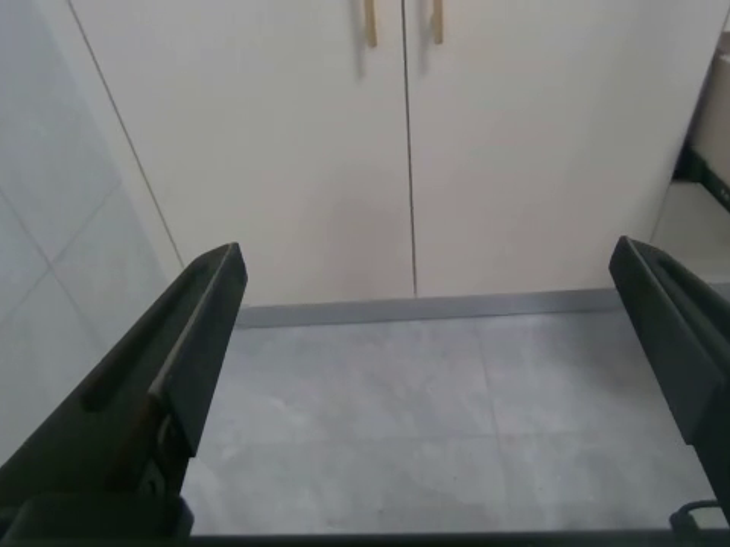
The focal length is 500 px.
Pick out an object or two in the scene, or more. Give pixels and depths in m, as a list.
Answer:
- grey floor [411, 411]: 0.866 m
- double cabinet doors [411, 137]: 0.711 m

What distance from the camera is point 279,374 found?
96.1 cm

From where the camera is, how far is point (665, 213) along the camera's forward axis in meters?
0.781

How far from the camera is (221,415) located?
0.886m

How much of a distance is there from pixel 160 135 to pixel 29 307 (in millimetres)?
291

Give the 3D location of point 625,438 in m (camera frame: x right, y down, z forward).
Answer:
(0.431, 0.273, 0.783)

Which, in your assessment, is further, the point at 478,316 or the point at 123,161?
the point at 478,316

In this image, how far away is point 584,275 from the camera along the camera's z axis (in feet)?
2.882

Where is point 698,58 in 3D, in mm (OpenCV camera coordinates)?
(439, -284, 620)

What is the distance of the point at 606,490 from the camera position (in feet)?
2.372

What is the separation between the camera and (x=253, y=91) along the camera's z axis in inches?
26.44

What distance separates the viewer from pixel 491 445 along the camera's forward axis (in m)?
0.795

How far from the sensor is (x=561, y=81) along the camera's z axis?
0.648 metres

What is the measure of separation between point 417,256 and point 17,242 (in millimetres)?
562

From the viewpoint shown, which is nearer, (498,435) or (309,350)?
(498,435)

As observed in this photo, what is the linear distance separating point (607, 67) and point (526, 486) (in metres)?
0.615

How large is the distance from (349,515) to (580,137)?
653mm

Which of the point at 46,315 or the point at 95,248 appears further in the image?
the point at 95,248
